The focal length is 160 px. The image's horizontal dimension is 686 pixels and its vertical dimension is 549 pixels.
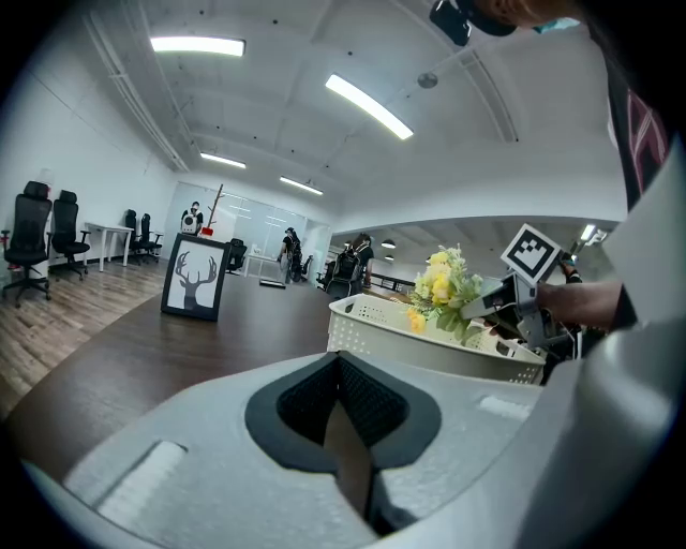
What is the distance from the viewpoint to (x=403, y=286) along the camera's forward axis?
2.930 meters

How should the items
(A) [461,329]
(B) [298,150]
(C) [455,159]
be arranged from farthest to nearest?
(B) [298,150] → (C) [455,159] → (A) [461,329]

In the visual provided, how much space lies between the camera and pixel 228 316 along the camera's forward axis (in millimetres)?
399

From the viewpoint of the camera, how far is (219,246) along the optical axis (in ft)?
1.234

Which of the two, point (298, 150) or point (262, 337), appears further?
point (298, 150)

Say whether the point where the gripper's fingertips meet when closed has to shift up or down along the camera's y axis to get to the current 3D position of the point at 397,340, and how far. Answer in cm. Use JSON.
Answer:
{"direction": "down", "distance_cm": 3.5}

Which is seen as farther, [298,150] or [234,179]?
[234,179]

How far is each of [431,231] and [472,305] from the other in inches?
174.03

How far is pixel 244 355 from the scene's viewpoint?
268 millimetres

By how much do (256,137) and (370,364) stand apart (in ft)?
16.571

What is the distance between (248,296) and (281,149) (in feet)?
15.043

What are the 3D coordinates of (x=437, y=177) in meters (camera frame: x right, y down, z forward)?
(1.834, -1.764, 2.486)

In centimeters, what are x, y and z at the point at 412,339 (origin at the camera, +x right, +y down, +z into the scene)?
(9.4, 8.6, 18.9)

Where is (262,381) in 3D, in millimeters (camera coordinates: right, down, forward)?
(-36, 51, 64)

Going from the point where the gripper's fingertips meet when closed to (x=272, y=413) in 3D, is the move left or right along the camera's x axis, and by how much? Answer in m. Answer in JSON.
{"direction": "left", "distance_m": 0.032}

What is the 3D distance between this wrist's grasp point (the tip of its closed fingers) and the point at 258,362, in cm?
24.5

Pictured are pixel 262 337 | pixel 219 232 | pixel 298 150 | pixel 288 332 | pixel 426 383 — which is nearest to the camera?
pixel 426 383

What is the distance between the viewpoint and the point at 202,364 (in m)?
0.200

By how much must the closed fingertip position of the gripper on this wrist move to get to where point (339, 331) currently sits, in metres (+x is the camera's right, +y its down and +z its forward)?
(-0.007, 0.033, 0.117)

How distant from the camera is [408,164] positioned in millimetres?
3027

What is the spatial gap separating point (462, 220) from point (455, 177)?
787 millimetres

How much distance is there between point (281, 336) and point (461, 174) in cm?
333.6

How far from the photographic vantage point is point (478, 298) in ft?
0.698

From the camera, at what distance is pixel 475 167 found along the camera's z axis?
188.4 centimetres

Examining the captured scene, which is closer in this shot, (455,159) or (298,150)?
(455,159)

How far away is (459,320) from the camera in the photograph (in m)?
0.264

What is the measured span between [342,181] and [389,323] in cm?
494.6
